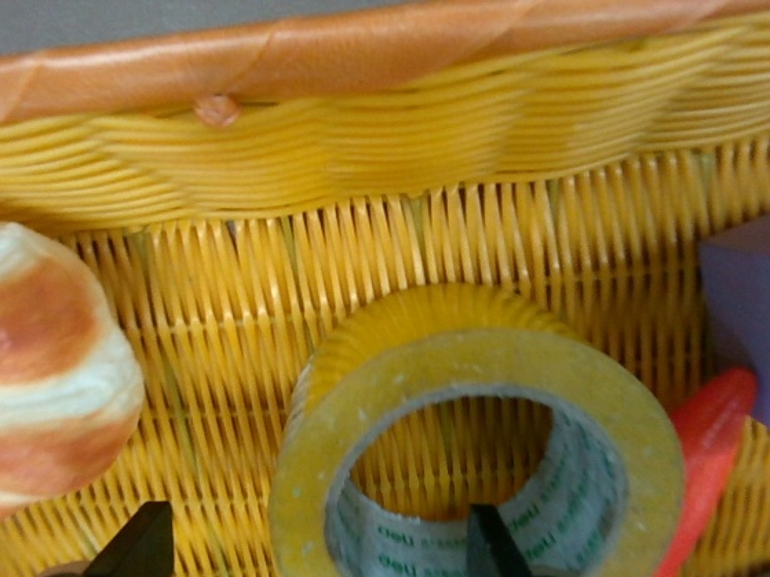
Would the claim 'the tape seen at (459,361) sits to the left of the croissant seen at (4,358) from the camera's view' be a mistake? Yes
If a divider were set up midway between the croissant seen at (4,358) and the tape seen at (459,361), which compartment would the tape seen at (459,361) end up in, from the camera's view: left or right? Right
